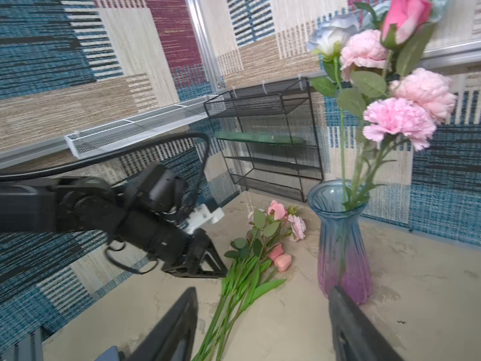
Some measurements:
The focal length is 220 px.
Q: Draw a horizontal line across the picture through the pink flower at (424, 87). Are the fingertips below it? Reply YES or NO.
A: YES.
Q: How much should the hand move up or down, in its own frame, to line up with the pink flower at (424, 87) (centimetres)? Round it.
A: The gripper's vertical error to the pink flower at (424, 87), expressed in its own frame, is 6 centimetres up.
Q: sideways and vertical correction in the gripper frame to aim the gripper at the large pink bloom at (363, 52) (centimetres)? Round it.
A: The gripper should go 14 centimetres to the right and 10 centimetres up.
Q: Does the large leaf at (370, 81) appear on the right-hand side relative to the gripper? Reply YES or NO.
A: YES
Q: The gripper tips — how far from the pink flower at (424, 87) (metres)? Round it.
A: Distance is 0.30 metres.
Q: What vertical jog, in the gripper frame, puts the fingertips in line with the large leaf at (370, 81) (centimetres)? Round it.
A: For the arm to point straight at the large leaf at (370, 81), its up/down shift in the gripper's own frame is 6 centimetres up.
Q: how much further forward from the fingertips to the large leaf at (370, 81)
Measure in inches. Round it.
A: 10 inches along the approach axis.
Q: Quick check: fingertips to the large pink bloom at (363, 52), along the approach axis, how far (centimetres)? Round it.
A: The large pink bloom at (363, 52): 28 centimetres.
